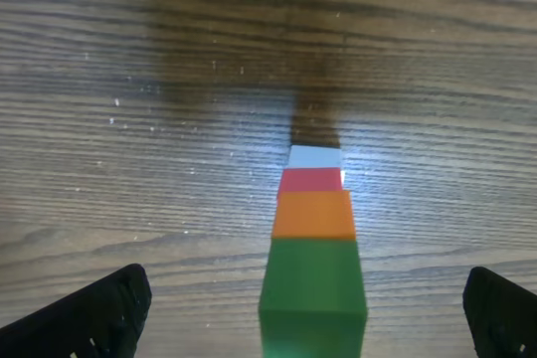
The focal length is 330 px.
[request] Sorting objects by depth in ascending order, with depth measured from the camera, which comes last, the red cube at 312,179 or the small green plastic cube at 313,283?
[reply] the red cube
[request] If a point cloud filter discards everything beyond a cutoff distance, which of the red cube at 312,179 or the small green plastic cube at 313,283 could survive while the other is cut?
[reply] the small green plastic cube
